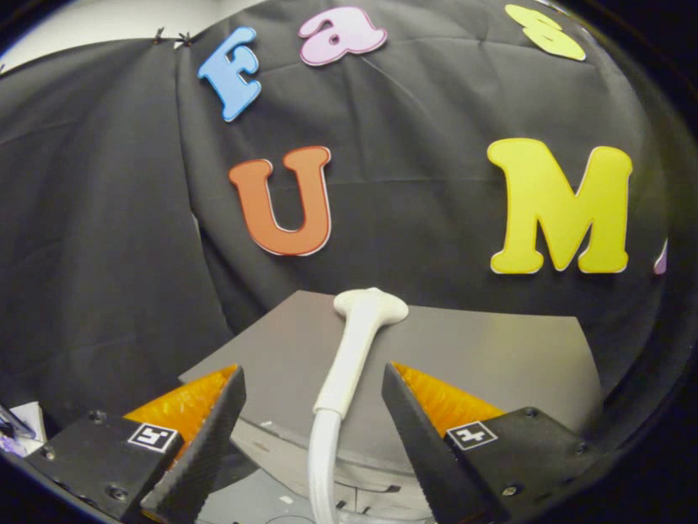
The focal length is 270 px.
Input: I want to know how far pixel <129, 390> is from the camera.
Output: 50.4 centimetres
Input: What's the camera's distance to the black cloth wall @ <107, 207>?
Output: 45.7 centimetres
Input: Find which of pixel <245, 159> and pixel <336, 98> lies farther from the camera.
Output: pixel <245, 159>
Input: Pixel <237, 299> and pixel <487, 290>: which one is nearer to the camera?
Output: pixel <487, 290>
Input: Looking at this photo, what's the depth of pixel <265, 435>?
Output: 20.7 centimetres
Input: What distance separates the black cloth wall @ <107, 207> from pixel <487, 290>?
Output: 93.1 centimetres
Input: Estimate how far pixel <129, 390> lies from pixel <237, 299> in the physical scene.
Output: 50.5 centimetres
